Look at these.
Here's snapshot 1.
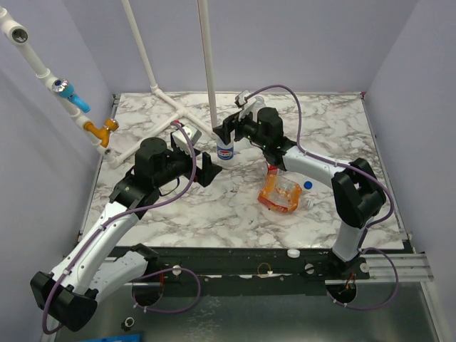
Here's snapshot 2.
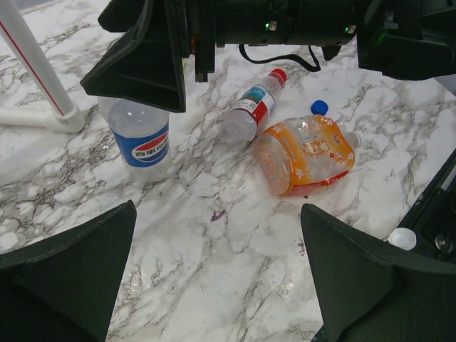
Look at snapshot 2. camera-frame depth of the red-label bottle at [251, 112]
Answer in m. approximately 0.419 meters
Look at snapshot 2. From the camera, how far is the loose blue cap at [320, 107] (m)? approximately 0.517 meters
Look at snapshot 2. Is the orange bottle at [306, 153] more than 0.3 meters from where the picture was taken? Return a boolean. true
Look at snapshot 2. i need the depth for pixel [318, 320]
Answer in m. approximately 0.382 meters
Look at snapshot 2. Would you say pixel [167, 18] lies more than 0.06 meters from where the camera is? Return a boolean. true
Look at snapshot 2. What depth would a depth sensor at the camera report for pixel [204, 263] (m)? approximately 0.385 meters
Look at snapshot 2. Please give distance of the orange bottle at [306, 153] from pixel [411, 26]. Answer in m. approximately 0.251 meters
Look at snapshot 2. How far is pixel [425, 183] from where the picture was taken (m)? approximately 0.506 meters
